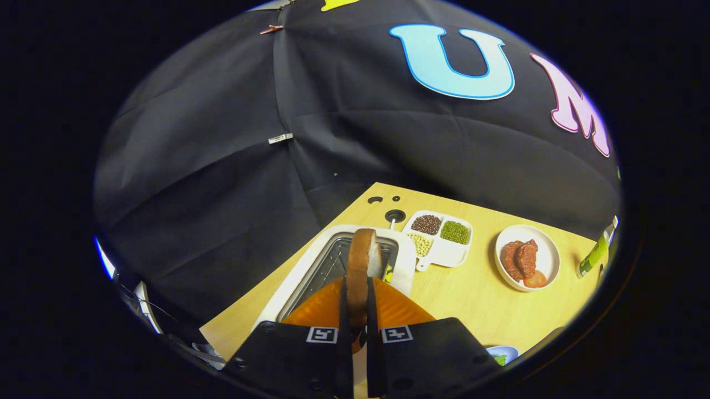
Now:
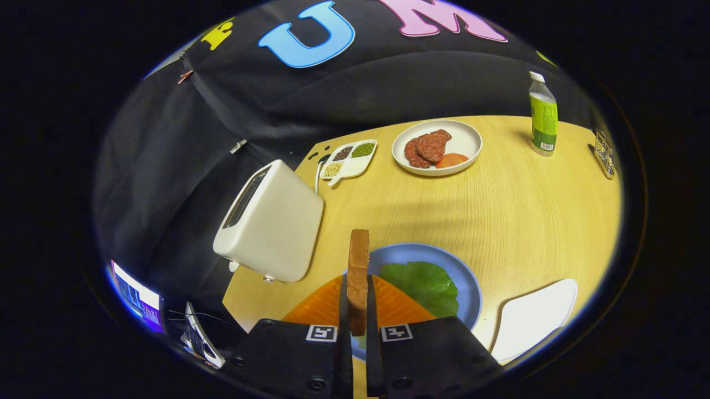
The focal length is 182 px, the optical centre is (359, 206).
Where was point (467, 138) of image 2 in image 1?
[549, 256]
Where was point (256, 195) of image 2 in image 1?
hidden
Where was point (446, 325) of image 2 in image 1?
on the gripper
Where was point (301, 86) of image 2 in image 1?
[407, 109]
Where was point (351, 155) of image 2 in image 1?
[441, 233]
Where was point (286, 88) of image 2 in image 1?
[386, 102]
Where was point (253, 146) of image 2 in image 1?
[296, 145]
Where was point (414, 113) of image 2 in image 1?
[502, 199]
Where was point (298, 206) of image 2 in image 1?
hidden
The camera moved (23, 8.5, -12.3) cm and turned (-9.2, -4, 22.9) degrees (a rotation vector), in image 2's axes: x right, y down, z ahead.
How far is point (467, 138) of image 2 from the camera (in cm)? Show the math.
Match in image 1: (549, 256)
Lens distortion: too large to triangulate
Depth by eye ≈ 32.9 cm
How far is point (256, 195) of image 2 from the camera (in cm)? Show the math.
Match in image 1: hidden, so can't triangulate
Depth by eye ≈ 25.9 cm
